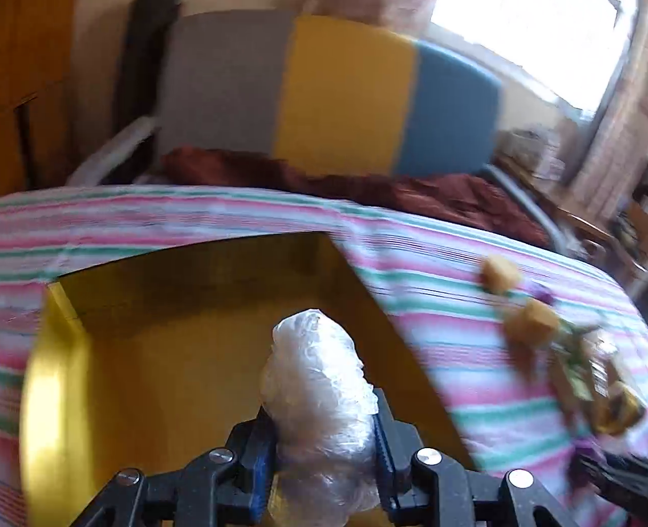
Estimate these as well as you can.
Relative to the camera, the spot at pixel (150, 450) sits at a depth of 16.3 centimeters.
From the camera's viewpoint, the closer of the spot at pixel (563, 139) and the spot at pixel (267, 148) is the spot at pixel (267, 148).
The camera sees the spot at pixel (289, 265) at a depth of 30.8 centimeters.
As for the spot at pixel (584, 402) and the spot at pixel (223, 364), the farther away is the spot at pixel (584, 402).
